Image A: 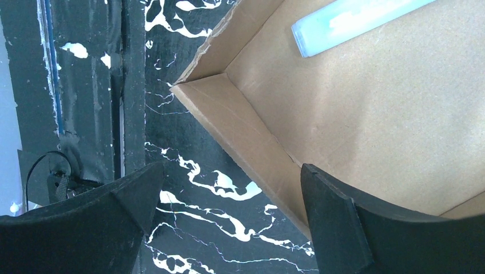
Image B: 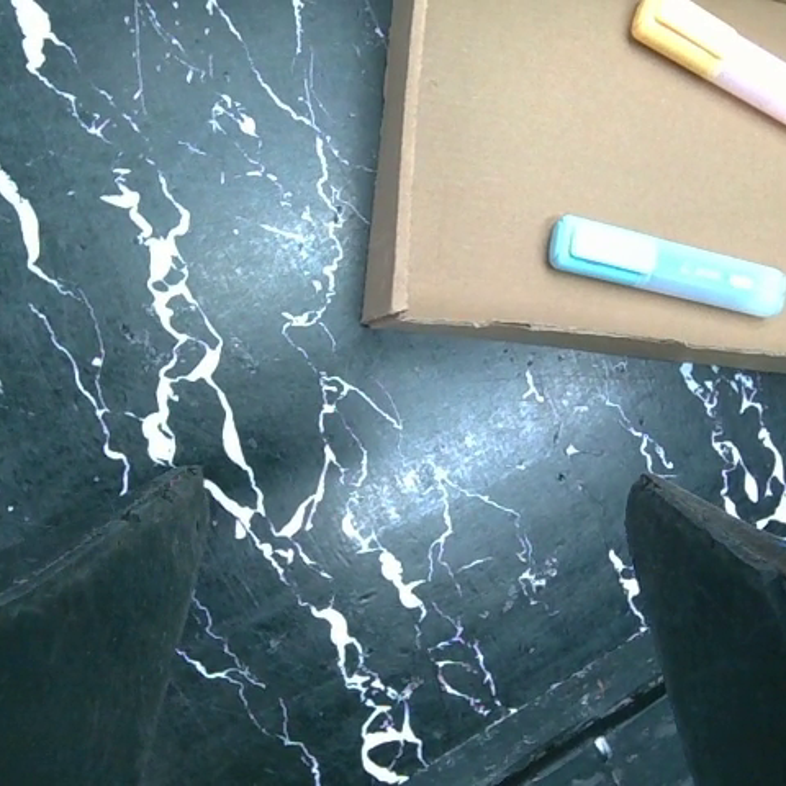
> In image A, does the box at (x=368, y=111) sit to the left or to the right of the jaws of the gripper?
Right
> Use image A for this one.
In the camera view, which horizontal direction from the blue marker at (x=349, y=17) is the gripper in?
Left
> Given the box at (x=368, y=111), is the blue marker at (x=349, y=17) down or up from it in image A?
Up
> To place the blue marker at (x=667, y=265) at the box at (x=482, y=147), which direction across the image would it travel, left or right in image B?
Left
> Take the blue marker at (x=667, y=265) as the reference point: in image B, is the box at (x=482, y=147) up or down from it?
Up
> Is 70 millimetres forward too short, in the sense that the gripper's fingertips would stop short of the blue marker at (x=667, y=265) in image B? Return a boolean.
True
